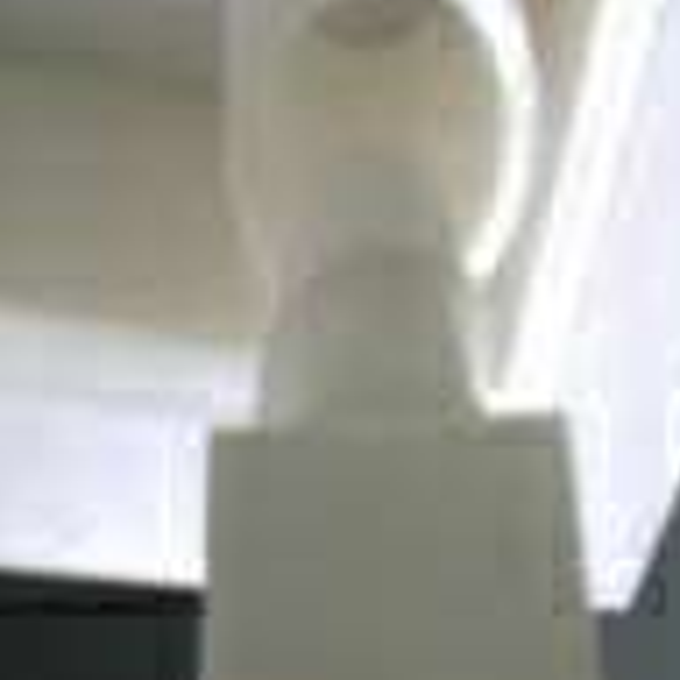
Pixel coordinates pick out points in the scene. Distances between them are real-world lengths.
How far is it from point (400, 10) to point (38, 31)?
0.04 m

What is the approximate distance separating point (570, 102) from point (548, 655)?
0.163 ft

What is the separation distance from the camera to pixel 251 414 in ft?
0.43

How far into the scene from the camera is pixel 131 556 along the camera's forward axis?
0.458 feet

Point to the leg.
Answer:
(421, 648)

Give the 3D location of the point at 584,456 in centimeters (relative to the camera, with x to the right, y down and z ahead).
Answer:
(3.1, 0.8, 14.1)

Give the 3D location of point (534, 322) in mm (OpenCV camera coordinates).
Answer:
(22, -1, 129)

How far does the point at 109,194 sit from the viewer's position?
0.14 meters

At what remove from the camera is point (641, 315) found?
0.13 metres

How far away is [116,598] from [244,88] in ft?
0.31

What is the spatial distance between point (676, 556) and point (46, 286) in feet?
0.40

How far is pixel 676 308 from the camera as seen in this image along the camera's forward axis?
13.0cm

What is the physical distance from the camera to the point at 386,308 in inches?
3.61

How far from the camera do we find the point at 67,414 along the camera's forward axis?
129 millimetres

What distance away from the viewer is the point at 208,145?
0.14 m

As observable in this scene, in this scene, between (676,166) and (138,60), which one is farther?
(138,60)
